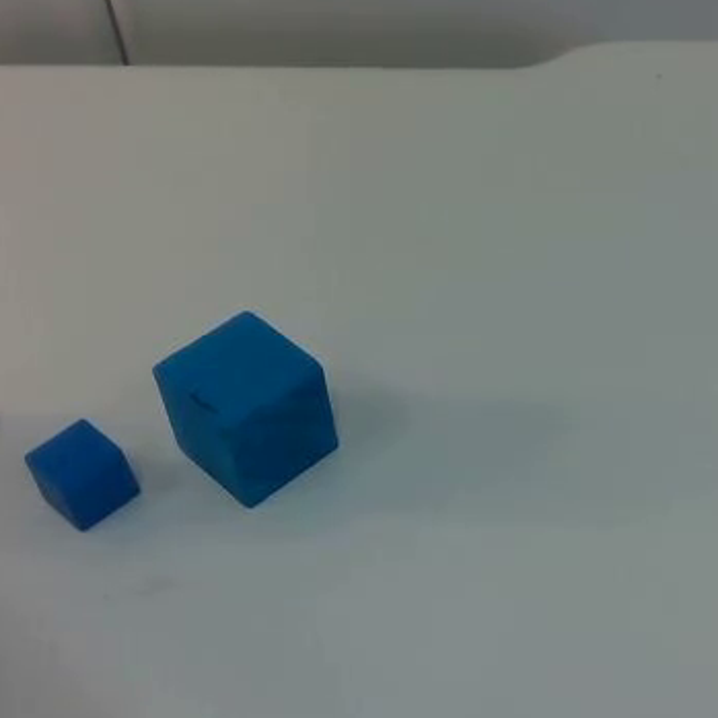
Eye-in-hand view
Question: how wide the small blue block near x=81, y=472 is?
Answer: About 35 millimeters across.

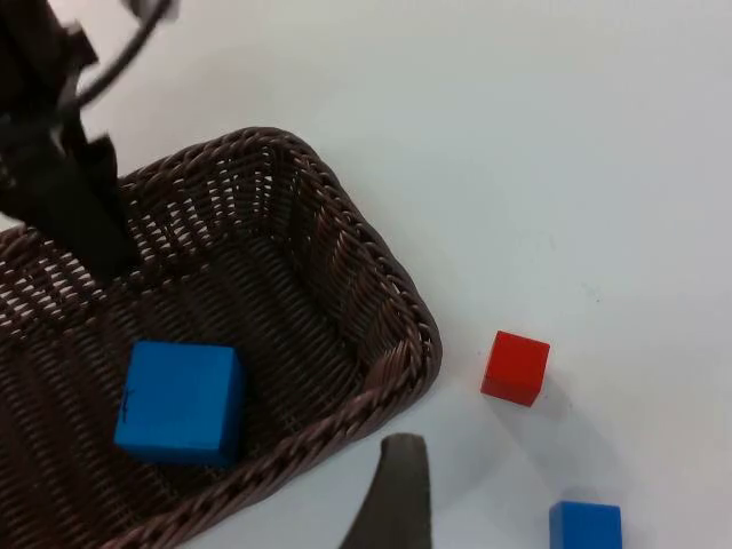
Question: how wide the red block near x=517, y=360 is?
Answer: About 28 millimeters across.

